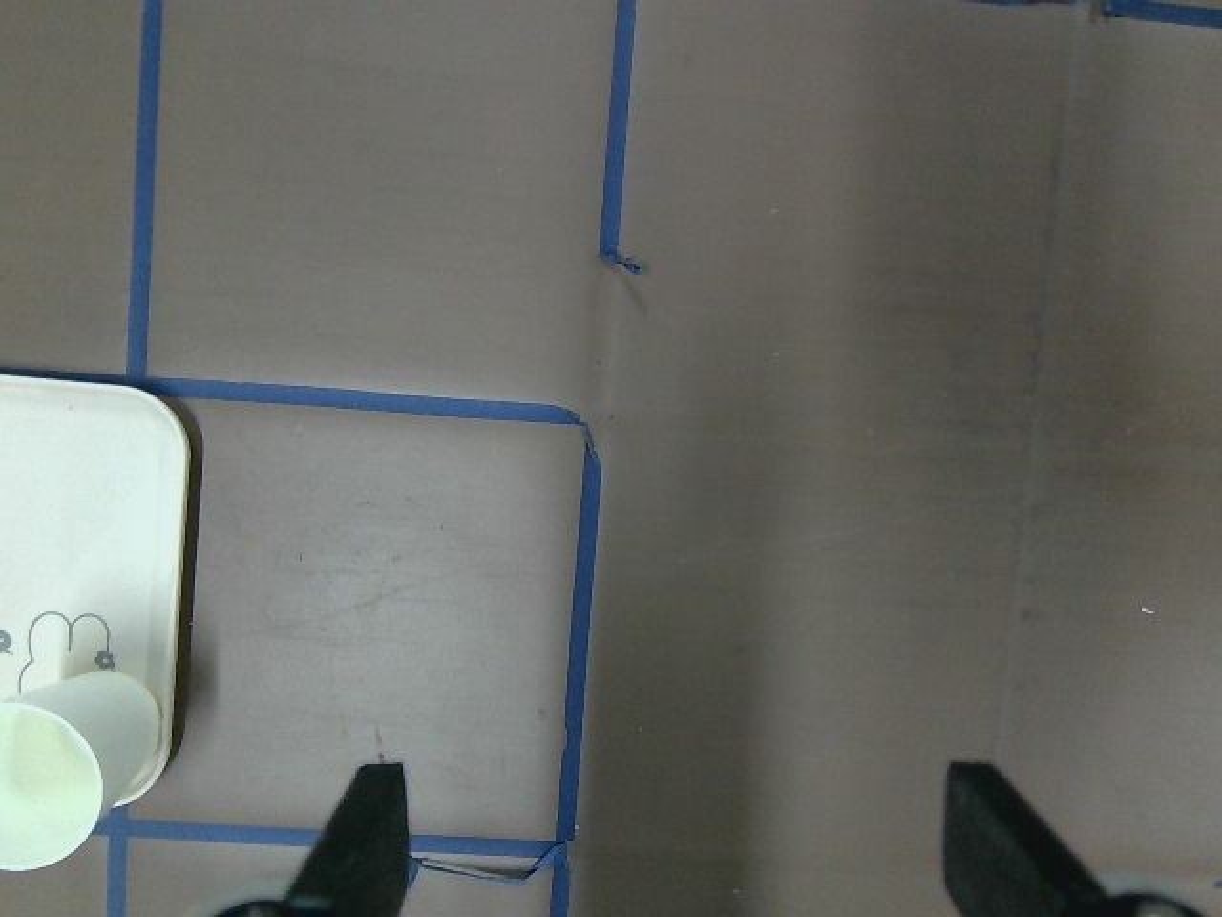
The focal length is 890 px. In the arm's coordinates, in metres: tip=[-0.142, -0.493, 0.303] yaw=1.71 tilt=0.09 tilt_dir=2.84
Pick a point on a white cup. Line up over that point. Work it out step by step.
White cup: pixel (79, 736)
Going straight down, the gripper lands at: (621, 549)
Gap right in the picture ≈ -0.245 m
Gap up in the picture ≈ -0.067 m
Picture right, in the arm's axes = (cos(yaw), sin(yaw)) = (cos(1.71), sin(1.71)) = (-0.139, 0.990)
Picture up, in the arm's axes = (-sin(yaw), cos(yaw)) = (-0.990, -0.139)
Move = gap right · picture right + gap up · picture up = -0.245 · (-0.139, 0.990) + (-0.067) · (-0.990, -0.139) = (0.100, -0.233) m
Goal = tip + move = (-0.142, -0.493) + (0.100, -0.233) = (-0.042, -0.726) m
Length of the move = √(0.100² + (-0.233)²) = 0.254 m
Lined up already (within 0.02 m)? 0.254 ≥ 0.02, so no
